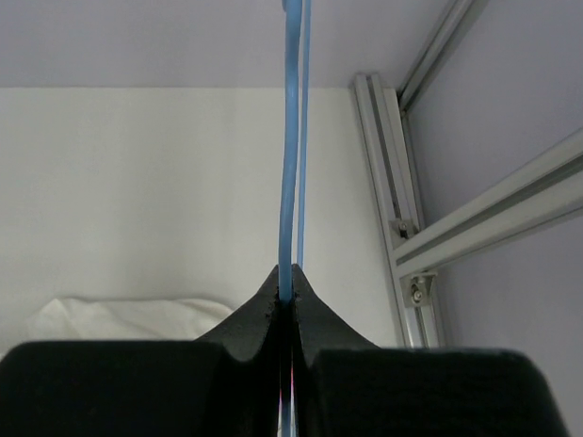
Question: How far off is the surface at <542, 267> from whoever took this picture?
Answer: 35.2 cm

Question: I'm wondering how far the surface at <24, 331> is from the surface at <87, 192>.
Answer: 19.8 cm

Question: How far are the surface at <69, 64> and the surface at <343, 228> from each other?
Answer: 46.5 cm

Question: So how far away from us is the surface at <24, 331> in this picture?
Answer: 46.4 cm

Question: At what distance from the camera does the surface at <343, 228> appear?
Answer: 54.9 cm

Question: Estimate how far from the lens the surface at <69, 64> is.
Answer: 53.3 cm

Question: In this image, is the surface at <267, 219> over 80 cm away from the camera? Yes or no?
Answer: No

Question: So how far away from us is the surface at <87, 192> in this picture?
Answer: 53.0 cm

